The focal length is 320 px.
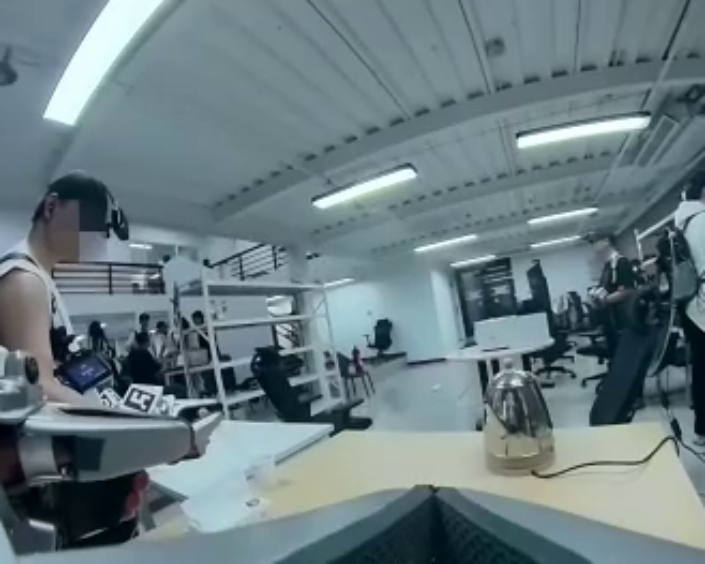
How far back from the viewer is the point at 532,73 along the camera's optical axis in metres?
2.104

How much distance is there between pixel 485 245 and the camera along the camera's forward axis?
191.73 inches

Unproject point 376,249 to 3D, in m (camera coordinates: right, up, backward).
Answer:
(0.384, 0.545, -5.521)

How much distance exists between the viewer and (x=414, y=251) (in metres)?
5.284

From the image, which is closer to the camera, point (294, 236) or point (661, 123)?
point (661, 123)

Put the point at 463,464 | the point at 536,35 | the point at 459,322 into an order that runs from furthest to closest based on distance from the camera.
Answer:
1. the point at 459,322
2. the point at 536,35
3. the point at 463,464

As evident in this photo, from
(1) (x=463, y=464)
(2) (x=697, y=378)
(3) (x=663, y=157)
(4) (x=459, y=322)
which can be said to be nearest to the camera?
(1) (x=463, y=464)

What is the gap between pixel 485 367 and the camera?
242.6 cm

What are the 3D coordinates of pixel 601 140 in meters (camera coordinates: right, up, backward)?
(2.754, 1.786, -2.977)

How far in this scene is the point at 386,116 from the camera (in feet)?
8.888

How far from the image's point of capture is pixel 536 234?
4.543 metres

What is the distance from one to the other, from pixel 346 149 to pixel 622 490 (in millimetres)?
3168

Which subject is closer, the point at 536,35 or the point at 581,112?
the point at 536,35

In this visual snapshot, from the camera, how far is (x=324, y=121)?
8.940 ft

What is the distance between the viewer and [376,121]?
276.6 cm

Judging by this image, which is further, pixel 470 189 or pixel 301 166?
pixel 470 189

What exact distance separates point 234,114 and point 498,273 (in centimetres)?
424.6

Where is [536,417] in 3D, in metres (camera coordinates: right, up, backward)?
(0.359, -0.267, -0.536)

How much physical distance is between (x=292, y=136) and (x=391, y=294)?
320.4 cm

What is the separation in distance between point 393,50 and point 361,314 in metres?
4.299

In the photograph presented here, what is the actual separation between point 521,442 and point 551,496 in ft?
0.420

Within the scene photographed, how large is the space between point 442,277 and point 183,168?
12.869ft

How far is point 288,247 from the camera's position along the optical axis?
5158 millimetres
